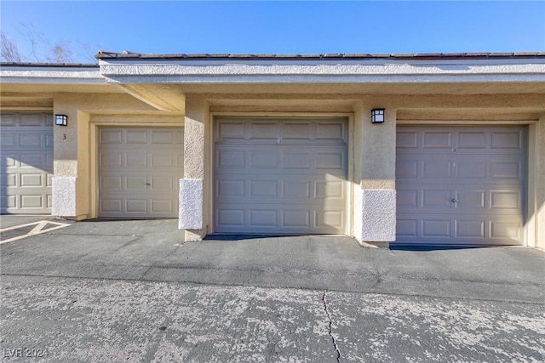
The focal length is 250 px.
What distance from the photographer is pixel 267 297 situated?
307cm

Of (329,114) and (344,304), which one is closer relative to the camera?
(344,304)

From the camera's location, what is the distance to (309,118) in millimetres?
5715

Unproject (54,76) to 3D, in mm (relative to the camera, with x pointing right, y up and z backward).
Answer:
(-4953, 2375, -5781)

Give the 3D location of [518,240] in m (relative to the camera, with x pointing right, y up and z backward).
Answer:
(5.19, -1.24, -5.39)

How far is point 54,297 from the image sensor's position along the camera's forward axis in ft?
9.83

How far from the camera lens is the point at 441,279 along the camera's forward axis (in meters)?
3.64

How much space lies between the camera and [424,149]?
5.46m

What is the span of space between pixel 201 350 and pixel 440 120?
585 cm

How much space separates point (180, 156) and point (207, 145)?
2.06 meters

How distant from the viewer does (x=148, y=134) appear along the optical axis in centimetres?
698

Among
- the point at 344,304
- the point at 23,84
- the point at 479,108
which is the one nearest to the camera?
the point at 344,304

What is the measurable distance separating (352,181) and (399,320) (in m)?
3.25

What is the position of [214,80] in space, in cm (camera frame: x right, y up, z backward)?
(-98, 170, -428)

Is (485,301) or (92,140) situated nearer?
(485,301)

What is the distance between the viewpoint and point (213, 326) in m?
2.51

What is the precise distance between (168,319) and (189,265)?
4.68 ft

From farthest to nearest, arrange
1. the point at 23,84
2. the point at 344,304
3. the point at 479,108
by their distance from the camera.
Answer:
the point at 23,84
the point at 479,108
the point at 344,304

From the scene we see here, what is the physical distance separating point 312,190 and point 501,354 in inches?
154

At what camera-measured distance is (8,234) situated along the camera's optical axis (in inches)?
214

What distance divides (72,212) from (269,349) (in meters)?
6.79

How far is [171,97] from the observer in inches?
205

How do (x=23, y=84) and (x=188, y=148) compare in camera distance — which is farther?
(x=23, y=84)
